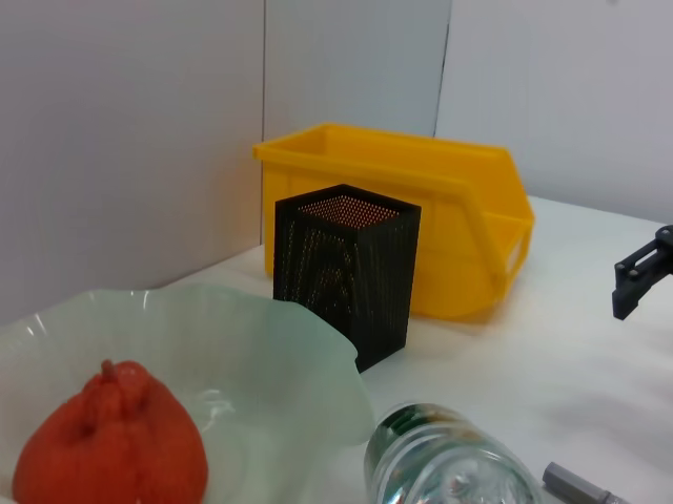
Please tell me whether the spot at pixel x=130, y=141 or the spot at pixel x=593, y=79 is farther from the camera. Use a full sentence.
Between the spot at pixel x=130, y=141 and the spot at pixel x=593, y=79, the more distant from the lens is the spot at pixel x=593, y=79.

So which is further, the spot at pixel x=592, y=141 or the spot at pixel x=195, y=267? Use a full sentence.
Between the spot at pixel x=195, y=267 and the spot at pixel x=592, y=141, the one that lies farther from the camera is the spot at pixel x=592, y=141.

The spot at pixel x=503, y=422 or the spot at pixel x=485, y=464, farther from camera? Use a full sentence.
Of the spot at pixel x=503, y=422 and the spot at pixel x=485, y=464, the one farther from the camera is the spot at pixel x=503, y=422.

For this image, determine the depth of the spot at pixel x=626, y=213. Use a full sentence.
In this image, the depth of the spot at pixel x=626, y=213 is roughly 88.3 cm.

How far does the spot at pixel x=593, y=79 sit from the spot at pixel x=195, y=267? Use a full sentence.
The spot at pixel x=593, y=79 lies at a distance from the spot at pixel x=195, y=267 of about 59.4 cm.

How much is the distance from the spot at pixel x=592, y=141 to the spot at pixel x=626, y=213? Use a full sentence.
The straight-line distance between the spot at pixel x=592, y=141 and the spot at pixel x=626, y=213 is 11.0 cm.

